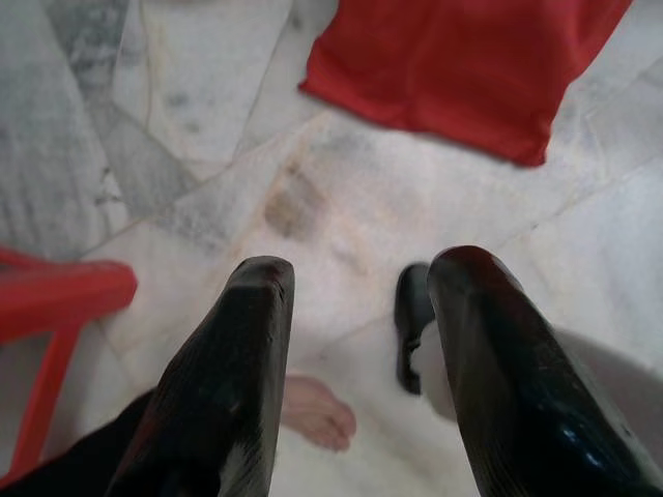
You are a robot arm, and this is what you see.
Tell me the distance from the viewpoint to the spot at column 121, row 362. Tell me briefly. The distance between the lens and the spot at column 121, row 362 is 65.1 centimeters.
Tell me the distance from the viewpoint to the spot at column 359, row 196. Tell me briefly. The distance between the lens and the spot at column 359, row 196 is 63.3 centimeters.
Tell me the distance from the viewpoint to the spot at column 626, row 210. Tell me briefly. The distance between the lens and the spot at column 626, row 210 is 61.0 centimeters.
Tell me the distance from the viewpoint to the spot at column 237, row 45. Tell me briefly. The distance between the lens and the spot at column 237, row 45 is 64.7 centimeters.
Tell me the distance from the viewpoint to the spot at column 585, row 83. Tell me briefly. The distance between the lens and the spot at column 585, row 83 is 61.4 centimeters.
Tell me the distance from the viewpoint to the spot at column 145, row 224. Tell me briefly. The distance between the lens and the spot at column 145, row 224 is 65.3 centimeters.
